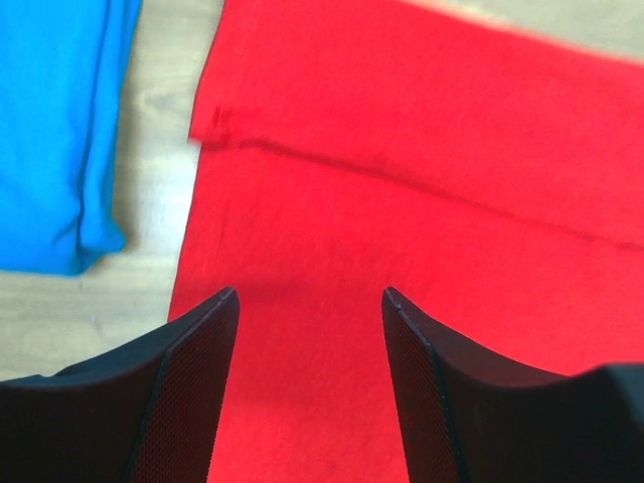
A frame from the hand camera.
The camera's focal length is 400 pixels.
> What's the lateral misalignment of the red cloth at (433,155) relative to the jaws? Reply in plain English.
Centering the tool tip on the red cloth at (433,155) calls for a sideways translation of 2.8 in right.
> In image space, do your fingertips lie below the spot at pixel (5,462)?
No.
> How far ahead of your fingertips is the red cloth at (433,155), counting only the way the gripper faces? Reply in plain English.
Counting only the direction the gripper points, the red cloth at (433,155) is ahead of the jaw tips by 4.3 in.
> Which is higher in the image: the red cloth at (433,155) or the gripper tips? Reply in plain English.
The red cloth at (433,155) is higher in the image.
